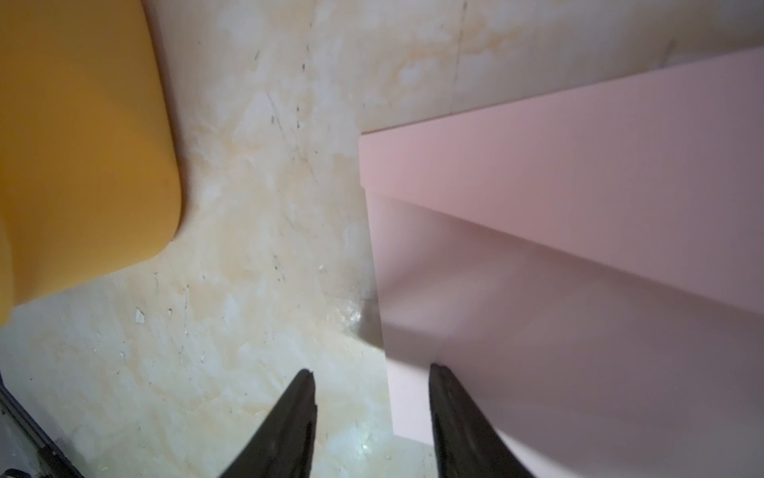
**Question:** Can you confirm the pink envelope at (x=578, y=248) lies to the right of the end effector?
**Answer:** Yes.

